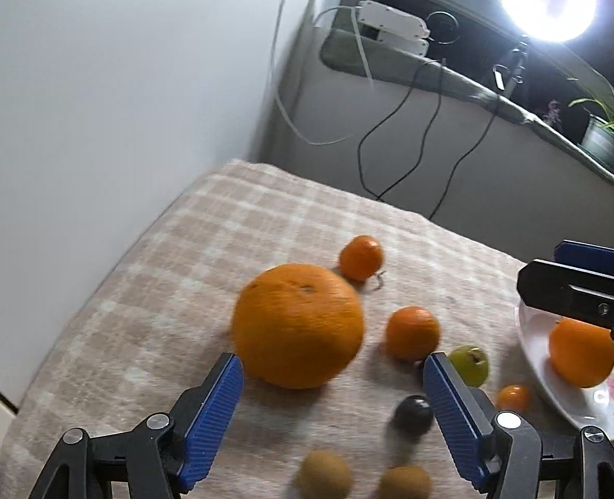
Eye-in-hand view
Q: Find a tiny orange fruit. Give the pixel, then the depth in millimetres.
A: <513, 398>, 173 mm
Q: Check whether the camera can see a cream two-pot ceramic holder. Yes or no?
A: No
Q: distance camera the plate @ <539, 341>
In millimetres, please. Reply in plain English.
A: I'd estimate 239 mm.
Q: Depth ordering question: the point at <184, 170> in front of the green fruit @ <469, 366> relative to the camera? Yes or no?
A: No
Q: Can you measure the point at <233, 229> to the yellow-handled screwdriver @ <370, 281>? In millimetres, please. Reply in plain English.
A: I don't see any yellow-handled screwdriver in this image.
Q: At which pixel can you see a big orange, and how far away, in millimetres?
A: <297, 326>, 147 mm
